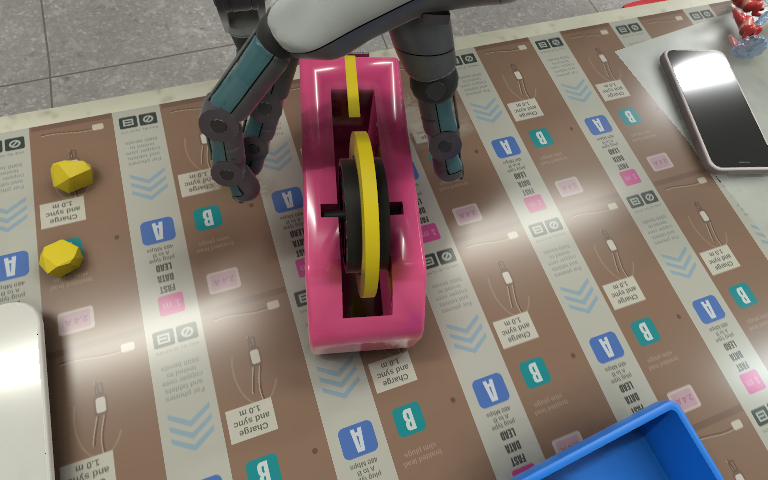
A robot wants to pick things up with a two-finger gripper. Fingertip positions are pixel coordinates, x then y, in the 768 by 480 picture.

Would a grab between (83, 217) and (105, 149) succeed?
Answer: No

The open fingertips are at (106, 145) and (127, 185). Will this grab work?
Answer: No

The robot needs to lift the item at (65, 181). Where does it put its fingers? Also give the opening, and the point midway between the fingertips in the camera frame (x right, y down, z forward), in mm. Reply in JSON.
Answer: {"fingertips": [[63, 218], [87, 143]], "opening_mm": 69, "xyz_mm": [-249, -49, 365]}

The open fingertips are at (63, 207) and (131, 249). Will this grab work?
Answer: No

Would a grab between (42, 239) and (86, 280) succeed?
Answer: Yes

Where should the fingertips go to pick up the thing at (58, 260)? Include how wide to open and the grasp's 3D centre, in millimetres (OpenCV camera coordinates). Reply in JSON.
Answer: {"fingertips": [[37, 286], [87, 235]], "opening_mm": 49, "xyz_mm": [-241, 15, 340]}

